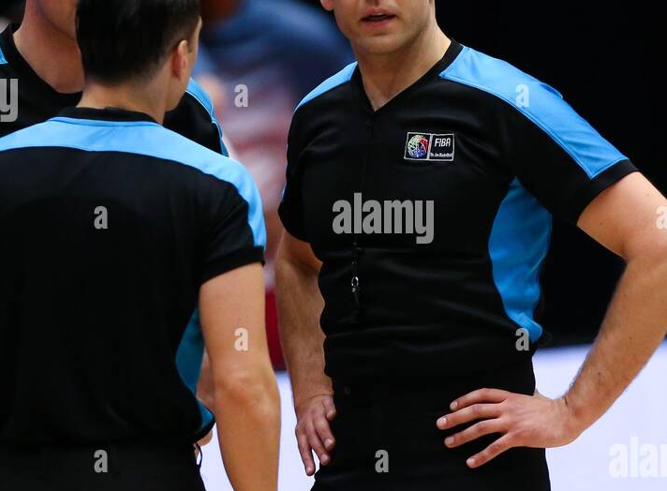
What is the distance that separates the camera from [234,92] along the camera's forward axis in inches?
385

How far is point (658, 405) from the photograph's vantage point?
8.62 metres

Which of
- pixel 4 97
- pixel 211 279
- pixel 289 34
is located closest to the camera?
pixel 211 279

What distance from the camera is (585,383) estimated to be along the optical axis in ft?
19.5

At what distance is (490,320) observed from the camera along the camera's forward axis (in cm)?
585

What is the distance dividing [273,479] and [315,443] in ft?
2.94

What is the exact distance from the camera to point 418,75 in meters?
6.04

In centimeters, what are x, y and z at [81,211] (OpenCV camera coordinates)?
(-39, -5, 490)

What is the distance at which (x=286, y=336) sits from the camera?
6521 mm

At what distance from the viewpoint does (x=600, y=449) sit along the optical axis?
28.2 ft

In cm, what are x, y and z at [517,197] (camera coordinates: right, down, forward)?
(35, -9, 593)

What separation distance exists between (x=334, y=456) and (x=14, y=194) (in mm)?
1320

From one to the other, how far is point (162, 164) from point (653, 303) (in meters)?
1.21

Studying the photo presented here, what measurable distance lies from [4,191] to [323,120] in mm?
1328

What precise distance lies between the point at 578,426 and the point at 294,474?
8.52 feet

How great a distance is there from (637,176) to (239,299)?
1091 millimetres

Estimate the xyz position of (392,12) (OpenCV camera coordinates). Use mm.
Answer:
(111, -436, 5873)

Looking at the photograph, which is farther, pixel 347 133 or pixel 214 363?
pixel 347 133

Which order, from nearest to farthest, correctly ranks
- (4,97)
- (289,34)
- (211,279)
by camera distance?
(211,279)
(4,97)
(289,34)

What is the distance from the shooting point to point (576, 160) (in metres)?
5.76

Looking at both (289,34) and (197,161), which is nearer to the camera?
(197,161)

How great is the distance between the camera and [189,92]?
6.27 metres

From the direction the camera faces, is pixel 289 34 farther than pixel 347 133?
Yes
